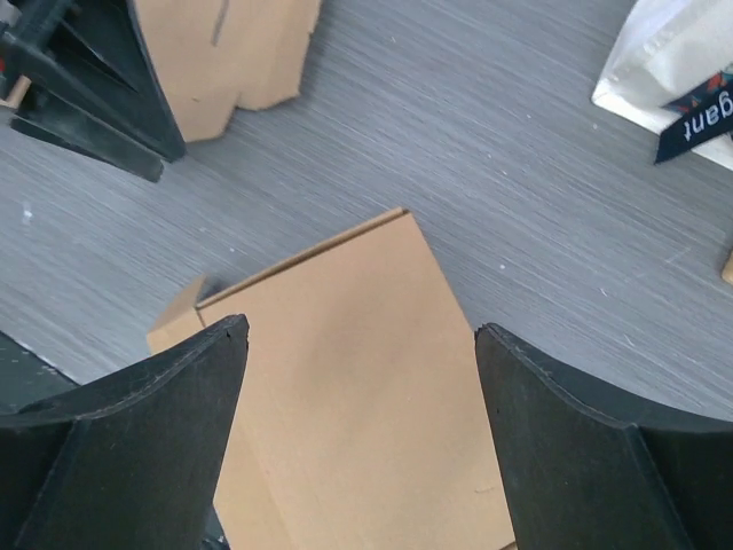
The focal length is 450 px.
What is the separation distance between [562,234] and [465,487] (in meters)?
0.24

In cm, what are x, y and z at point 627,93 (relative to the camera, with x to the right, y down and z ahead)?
(24.4, -17.1, 41.8)

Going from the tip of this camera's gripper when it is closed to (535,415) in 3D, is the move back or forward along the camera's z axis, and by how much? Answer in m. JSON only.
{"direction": "back", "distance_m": 0.052}

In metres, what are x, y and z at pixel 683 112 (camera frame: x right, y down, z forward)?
(0.282, -0.145, 0.398)

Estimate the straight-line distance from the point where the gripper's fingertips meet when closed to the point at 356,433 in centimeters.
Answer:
20.9

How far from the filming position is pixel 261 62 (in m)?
0.43

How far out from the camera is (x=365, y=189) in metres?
0.42

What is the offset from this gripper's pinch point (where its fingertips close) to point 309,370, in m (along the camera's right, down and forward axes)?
(-0.041, 0.054, 0.188)

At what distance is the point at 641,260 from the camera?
0.41 metres

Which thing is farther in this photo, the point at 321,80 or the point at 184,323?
the point at 321,80

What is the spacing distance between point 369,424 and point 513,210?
0.770 feet

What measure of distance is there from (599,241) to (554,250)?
0.04 meters

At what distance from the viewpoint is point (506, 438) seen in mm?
117

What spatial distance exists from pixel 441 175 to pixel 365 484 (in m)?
0.27

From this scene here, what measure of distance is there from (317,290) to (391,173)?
0.477ft

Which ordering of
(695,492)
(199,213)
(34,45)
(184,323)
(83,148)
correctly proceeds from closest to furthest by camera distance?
1. (695,492)
2. (34,45)
3. (83,148)
4. (184,323)
5. (199,213)

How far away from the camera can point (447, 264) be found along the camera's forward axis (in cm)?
41.1

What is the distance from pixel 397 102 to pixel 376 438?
307 millimetres

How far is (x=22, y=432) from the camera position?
5.3cm

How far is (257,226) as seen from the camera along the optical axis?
0.42 metres

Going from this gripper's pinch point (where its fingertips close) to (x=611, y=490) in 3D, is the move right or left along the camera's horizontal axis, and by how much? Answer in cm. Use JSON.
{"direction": "right", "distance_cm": 4.0}

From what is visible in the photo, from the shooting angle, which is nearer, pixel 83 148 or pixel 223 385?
pixel 223 385

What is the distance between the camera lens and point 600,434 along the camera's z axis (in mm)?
70

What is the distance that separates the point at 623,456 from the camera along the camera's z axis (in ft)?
0.21

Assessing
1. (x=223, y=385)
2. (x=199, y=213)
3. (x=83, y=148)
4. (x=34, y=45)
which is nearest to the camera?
(x=223, y=385)

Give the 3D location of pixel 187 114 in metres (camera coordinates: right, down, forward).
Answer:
(-0.167, -0.148, 0.410)

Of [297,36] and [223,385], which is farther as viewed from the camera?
[297,36]
